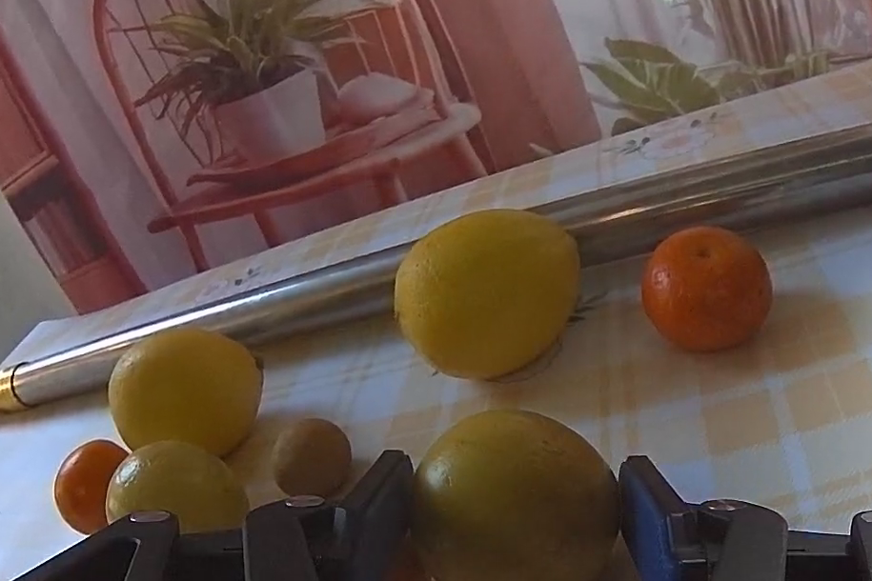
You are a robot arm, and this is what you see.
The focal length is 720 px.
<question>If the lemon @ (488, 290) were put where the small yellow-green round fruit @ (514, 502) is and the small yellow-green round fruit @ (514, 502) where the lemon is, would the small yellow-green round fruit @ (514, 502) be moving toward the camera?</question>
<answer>No</answer>
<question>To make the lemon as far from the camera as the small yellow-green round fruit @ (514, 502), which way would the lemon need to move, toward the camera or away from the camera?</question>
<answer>Toward the camera</answer>
